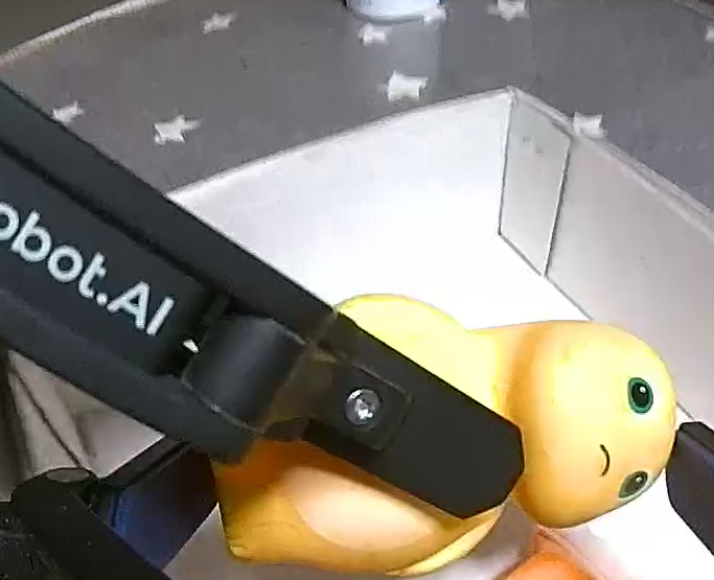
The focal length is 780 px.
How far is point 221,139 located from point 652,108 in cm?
22.3

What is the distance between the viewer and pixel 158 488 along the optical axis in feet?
0.349

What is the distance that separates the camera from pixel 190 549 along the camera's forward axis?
0.721 ft

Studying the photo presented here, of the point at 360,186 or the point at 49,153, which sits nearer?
the point at 49,153

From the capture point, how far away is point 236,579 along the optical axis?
21.1 cm

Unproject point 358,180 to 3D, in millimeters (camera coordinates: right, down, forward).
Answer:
(0, -36, 253)

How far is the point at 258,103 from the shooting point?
403mm

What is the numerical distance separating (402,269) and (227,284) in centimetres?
21.0

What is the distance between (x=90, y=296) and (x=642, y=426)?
0.093 m

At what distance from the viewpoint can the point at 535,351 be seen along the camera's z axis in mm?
130

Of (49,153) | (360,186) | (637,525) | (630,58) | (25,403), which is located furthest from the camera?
(630,58)

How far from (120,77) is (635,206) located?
1.080 feet

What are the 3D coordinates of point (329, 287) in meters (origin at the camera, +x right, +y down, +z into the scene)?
(-0.010, -0.001, 0.276)

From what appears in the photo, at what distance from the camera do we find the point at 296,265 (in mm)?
262

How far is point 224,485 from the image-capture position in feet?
0.405

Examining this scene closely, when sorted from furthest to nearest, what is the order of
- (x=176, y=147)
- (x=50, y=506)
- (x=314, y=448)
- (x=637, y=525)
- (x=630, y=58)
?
1. (x=630, y=58)
2. (x=176, y=147)
3. (x=637, y=525)
4. (x=314, y=448)
5. (x=50, y=506)

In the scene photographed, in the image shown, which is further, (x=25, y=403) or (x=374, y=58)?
(x=374, y=58)

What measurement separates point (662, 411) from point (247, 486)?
7.1 centimetres

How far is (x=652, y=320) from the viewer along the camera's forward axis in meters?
0.235

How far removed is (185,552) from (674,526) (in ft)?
0.475

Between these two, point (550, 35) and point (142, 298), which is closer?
point (142, 298)

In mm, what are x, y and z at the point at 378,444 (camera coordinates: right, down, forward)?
(3, 24, 117)

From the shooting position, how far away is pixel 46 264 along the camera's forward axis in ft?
0.228
